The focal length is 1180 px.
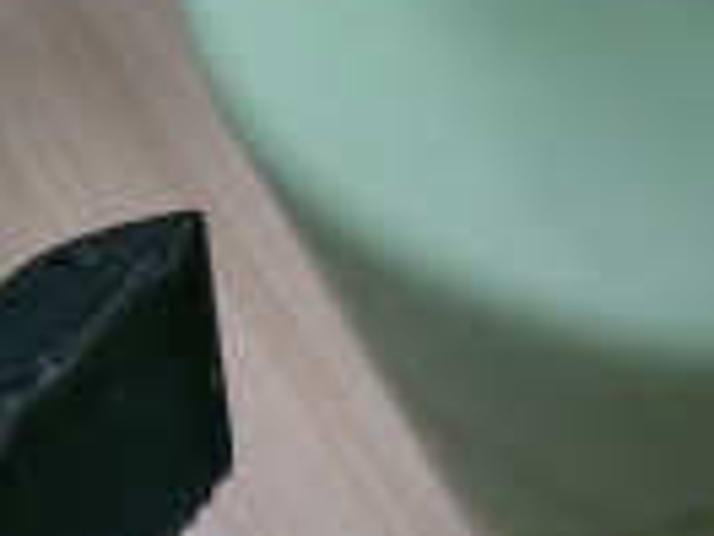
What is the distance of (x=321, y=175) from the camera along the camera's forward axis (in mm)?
79

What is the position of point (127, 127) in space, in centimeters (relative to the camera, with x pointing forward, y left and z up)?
(32.2, 5.6, 3.6)

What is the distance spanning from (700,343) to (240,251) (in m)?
0.23

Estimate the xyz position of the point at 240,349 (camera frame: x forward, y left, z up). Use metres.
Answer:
(0.277, 0.024, -0.018)

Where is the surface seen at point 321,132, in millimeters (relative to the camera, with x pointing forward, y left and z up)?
(80, 2, 9)

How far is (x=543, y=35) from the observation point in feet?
0.25

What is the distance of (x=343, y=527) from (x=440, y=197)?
0.18m

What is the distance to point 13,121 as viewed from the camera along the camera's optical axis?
33.2 centimetres

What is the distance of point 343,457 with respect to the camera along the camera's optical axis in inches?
10.11

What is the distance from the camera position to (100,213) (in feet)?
1.01

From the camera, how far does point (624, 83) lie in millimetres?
73

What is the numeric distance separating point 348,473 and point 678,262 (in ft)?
0.63

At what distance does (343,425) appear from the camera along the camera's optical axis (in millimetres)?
261

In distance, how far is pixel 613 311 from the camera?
6.9 centimetres

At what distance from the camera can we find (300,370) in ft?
0.89
